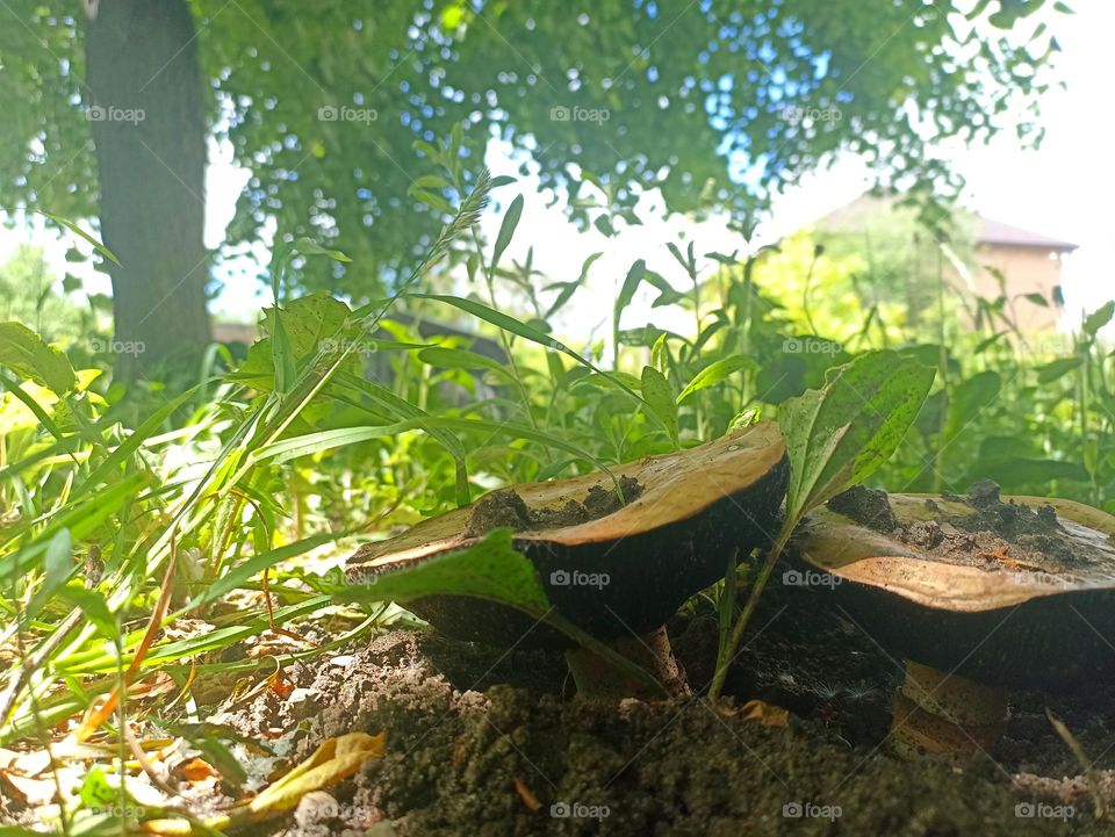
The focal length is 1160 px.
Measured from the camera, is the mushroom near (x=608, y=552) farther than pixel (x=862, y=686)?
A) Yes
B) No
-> B) No
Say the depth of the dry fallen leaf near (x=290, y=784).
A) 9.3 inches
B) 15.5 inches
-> A) 9.3 inches
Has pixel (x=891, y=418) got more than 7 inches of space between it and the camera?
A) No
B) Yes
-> B) Yes
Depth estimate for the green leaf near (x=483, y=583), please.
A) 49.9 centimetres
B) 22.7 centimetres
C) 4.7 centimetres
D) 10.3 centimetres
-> B) 22.7 centimetres
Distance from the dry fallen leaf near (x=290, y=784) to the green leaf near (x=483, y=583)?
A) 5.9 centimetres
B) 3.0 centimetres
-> A) 5.9 centimetres
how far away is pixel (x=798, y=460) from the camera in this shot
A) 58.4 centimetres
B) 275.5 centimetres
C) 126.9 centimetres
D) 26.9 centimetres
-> D) 26.9 centimetres
